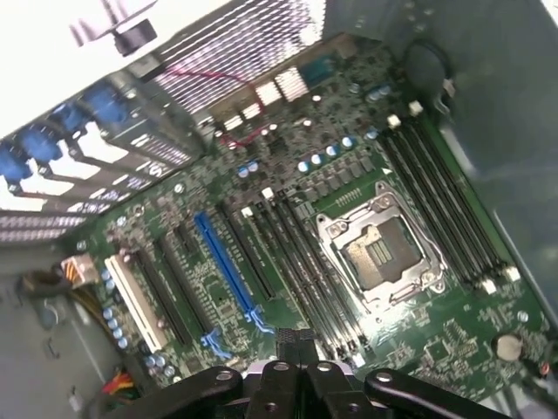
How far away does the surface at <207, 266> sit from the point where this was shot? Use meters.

0.291

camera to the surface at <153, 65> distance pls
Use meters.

0.157

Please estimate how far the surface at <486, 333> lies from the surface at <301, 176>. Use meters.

0.197

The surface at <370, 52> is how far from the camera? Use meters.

0.287

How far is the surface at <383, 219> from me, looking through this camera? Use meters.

0.275

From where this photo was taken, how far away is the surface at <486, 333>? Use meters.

0.274

